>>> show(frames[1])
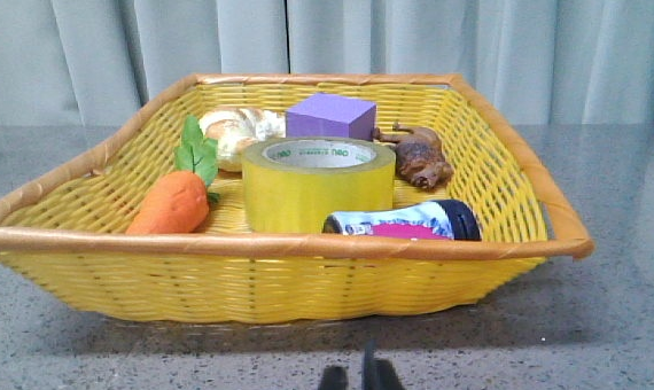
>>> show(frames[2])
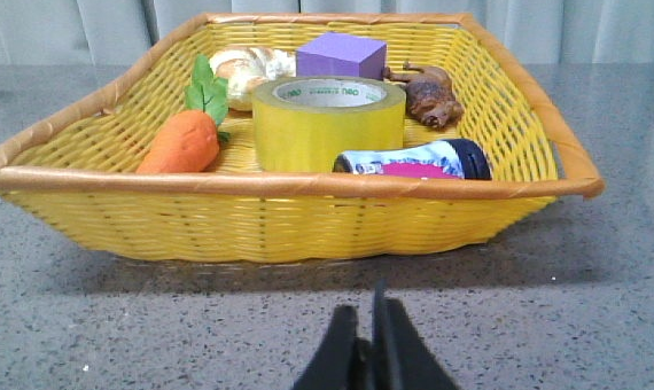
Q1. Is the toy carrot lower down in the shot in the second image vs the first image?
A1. no

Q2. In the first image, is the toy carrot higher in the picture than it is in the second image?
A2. no

